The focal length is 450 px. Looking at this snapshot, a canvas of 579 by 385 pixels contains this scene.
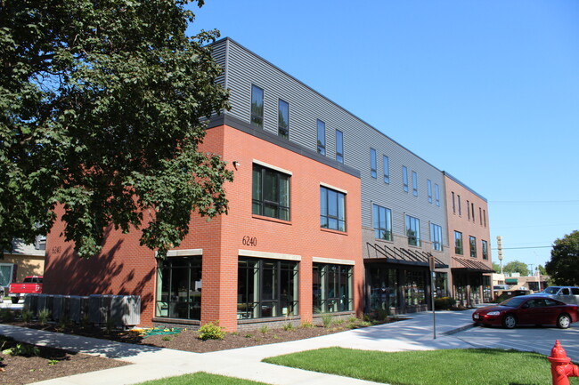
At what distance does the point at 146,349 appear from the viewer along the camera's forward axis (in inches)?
478

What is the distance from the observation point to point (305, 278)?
19078mm

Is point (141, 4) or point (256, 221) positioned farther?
point (256, 221)

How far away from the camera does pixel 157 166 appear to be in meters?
11.1

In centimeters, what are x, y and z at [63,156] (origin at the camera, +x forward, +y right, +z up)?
(880, -438, 69)

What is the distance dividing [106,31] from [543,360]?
1264 cm

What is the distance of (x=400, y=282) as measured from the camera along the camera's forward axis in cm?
2830

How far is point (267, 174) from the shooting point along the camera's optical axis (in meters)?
18.0

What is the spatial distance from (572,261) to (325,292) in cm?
4509

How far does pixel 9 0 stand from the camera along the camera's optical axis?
29.4 ft

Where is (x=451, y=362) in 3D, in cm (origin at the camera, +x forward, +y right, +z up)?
(1031, 368, -387)

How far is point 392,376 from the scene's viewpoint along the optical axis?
879cm

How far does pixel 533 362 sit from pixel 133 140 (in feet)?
34.7

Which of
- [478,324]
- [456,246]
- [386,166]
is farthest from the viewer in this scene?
[456,246]

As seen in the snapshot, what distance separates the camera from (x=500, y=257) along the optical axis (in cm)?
6372

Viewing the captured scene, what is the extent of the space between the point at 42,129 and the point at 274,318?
1121 centimetres

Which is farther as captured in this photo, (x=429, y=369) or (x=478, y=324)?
(x=478, y=324)

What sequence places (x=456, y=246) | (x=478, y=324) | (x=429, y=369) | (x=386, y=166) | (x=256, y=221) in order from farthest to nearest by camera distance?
(x=456, y=246), (x=386, y=166), (x=478, y=324), (x=256, y=221), (x=429, y=369)

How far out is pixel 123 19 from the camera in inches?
398

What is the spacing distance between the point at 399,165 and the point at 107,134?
24.3 metres

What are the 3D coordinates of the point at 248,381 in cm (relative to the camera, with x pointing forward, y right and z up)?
(848, -76, -355)

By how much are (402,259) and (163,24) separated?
70.5ft

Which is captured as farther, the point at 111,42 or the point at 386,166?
the point at 386,166
